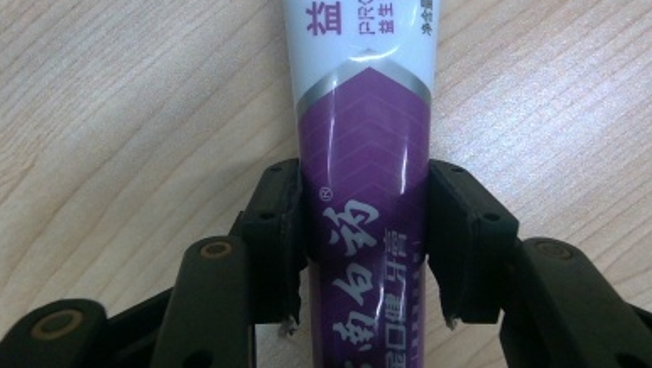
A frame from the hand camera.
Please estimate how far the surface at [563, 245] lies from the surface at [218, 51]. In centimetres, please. ~9.4 centimetres
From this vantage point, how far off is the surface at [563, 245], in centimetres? ~6.8 centimetres
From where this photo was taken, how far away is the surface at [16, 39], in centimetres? ~9.9 centimetres
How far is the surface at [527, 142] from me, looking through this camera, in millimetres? ~105 millimetres
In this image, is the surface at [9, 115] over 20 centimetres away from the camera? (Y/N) N
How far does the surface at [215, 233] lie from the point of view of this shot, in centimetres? ~11.0 centimetres
